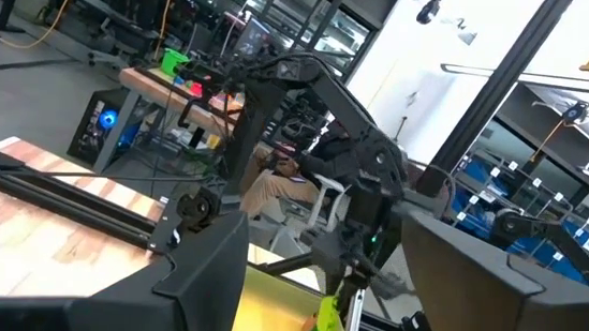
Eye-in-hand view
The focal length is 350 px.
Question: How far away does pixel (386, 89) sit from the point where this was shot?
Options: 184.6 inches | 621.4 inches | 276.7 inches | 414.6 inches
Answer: 184.6 inches

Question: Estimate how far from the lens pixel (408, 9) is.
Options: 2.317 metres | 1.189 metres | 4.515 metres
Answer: 4.515 metres

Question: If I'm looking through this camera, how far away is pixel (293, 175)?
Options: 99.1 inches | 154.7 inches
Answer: 99.1 inches

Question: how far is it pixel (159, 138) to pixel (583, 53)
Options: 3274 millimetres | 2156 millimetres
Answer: 3274 millimetres

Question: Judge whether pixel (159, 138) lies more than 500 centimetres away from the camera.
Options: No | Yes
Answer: No

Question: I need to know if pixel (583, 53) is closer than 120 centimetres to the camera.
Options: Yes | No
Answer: No

